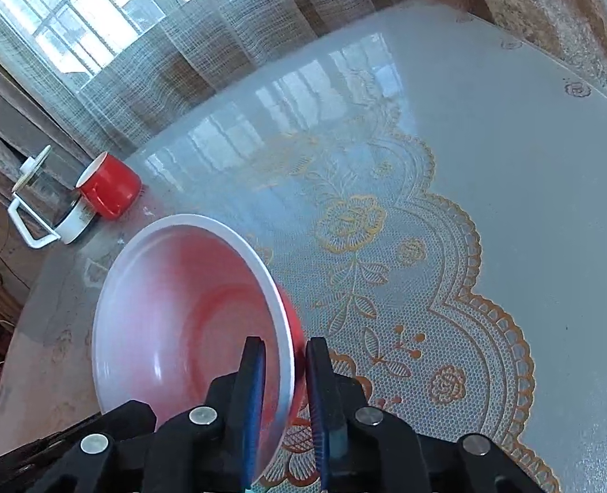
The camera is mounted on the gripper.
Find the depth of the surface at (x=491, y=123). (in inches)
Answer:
10.1 in
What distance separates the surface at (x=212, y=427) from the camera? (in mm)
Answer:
71 mm
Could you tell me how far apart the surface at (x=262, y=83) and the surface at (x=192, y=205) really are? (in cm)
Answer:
27.5 cm
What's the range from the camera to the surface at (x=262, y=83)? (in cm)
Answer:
55.3 cm
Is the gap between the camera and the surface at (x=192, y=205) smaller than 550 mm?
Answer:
yes
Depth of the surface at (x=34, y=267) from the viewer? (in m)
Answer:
1.372 m
